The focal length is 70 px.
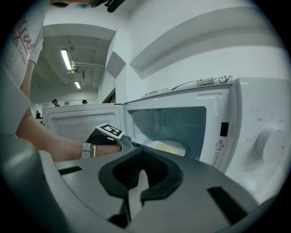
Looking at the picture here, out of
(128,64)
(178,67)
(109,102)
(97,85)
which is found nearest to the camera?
(178,67)

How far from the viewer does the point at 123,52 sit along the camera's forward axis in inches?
22.92

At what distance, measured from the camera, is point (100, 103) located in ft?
0.753

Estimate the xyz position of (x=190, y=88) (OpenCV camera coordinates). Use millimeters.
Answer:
(84, -49, 110)

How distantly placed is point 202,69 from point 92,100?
18.941ft

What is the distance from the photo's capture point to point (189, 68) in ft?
1.178

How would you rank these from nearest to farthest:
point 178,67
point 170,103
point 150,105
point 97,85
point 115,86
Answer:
point 170,103, point 150,105, point 178,67, point 115,86, point 97,85

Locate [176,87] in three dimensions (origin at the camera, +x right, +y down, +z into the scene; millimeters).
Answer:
(68, -58, 135)

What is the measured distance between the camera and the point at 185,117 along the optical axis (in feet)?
1.172

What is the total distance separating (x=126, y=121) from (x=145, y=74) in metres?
0.615

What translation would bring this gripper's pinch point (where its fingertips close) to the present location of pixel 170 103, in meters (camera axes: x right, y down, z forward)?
(0.062, -0.077, 0.037)

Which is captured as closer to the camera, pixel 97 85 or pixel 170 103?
pixel 170 103

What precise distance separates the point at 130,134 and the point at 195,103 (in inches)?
11.48

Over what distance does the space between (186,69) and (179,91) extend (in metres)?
0.420

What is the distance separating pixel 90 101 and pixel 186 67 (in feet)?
18.677

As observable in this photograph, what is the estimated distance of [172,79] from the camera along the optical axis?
0.468 m

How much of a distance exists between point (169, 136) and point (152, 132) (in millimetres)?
117

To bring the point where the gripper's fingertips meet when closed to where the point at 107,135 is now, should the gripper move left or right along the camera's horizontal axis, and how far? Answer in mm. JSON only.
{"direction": "left", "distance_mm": 78}

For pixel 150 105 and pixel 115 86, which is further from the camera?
pixel 115 86

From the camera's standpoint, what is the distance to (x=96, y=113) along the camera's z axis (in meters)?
0.234

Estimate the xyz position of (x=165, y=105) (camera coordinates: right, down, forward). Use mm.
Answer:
(46, -21, 154)

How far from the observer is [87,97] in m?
3.993

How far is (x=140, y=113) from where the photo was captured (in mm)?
360

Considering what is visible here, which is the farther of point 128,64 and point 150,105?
point 128,64

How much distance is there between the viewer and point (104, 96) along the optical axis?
213.9 centimetres

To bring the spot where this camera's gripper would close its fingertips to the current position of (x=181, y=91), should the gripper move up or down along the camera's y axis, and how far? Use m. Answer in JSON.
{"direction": "up", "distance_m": 0.097}

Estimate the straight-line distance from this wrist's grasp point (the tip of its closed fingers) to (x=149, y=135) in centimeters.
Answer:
32.3
